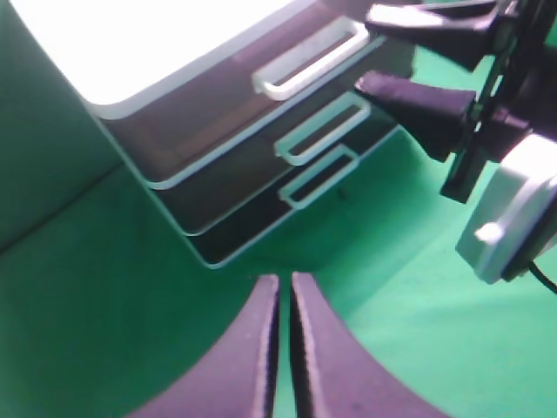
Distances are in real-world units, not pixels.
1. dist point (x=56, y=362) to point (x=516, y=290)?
52.6 cm
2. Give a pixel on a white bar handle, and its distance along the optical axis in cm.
(x=308, y=59), 36.3 cm
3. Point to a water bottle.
no water bottle in this image
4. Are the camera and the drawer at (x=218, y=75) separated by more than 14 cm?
yep
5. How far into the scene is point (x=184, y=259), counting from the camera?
55.2 cm
